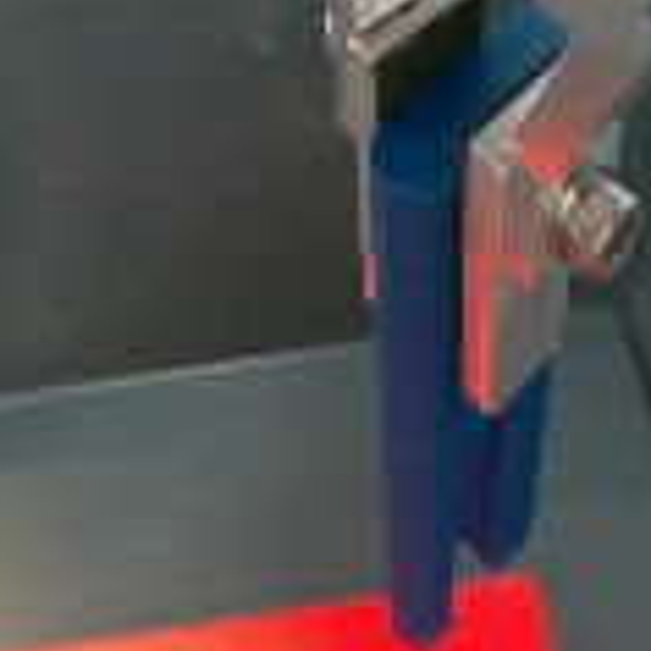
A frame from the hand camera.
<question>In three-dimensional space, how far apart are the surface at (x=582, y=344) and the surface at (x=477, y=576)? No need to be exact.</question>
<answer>12 centimetres</answer>
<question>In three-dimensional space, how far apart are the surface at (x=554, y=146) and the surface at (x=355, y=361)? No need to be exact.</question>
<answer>32 centimetres</answer>
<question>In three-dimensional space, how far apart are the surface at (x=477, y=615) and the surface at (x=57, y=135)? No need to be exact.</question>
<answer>22 centimetres</answer>
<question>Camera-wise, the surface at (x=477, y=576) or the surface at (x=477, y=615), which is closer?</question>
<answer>the surface at (x=477, y=615)</answer>
